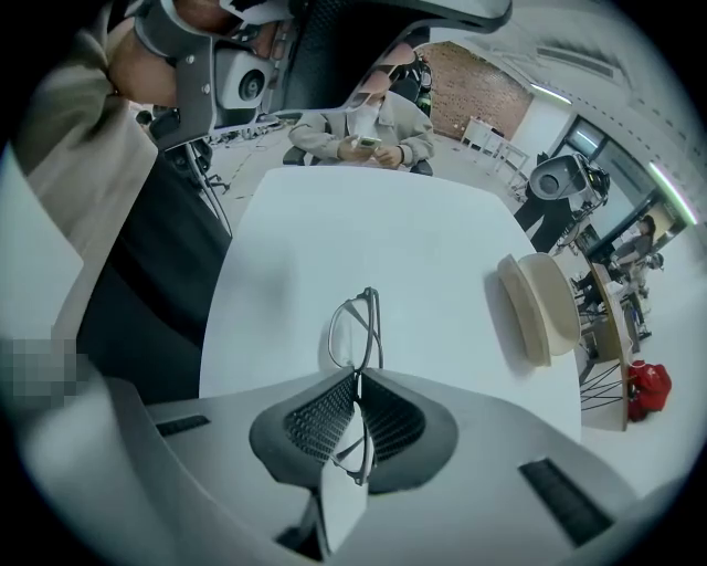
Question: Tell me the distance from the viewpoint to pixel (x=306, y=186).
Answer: Approximately 27.5 cm

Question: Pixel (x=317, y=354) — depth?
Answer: Approximately 15.8 cm

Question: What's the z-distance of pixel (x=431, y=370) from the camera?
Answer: Approximately 16.0 cm

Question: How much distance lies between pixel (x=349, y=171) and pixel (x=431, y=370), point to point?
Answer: Approximately 38.0 cm

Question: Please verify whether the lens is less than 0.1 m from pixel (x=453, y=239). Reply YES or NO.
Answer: NO

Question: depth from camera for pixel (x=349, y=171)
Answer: Approximately 31.2 cm

